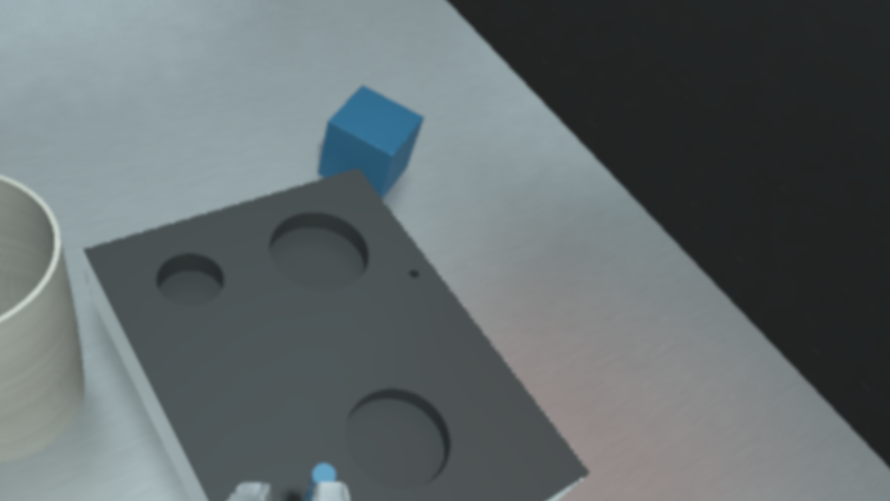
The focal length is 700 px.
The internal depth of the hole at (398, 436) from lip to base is 0.9 cm.
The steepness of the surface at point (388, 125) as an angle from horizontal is 0 degrees.
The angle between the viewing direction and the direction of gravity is 43 degrees.
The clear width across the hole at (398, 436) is 4.3 cm.
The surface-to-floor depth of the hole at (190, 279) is 1.3 cm.
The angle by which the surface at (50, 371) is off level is 88 degrees.
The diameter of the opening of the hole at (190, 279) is 2.8 cm.
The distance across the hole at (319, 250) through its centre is 4.6 cm.
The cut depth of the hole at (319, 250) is 1.1 cm.
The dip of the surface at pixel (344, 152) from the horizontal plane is 90 degrees.
